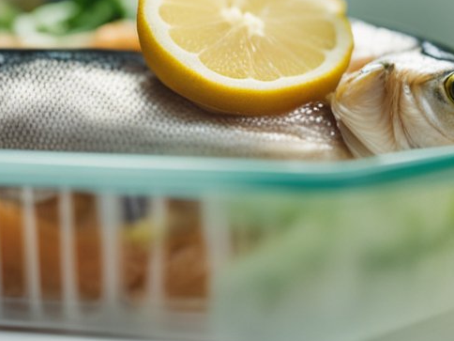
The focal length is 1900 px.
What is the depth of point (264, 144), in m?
0.574
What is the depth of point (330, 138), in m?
0.591
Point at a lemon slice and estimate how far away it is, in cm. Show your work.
Pixel: (241, 36)
Edges: (137, 6), (344, 66)
Span in pixels = √((344 − 137)² + (66 − 6)²) = 216 px
True span ≈ 6.9 cm
Distance = focal length × true span ÷ span in pixels = 1900 × 6.9 ÷ 216 = 60.7 cm
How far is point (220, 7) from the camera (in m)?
0.627
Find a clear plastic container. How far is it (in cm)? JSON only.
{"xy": [85, 230], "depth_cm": 54.0}
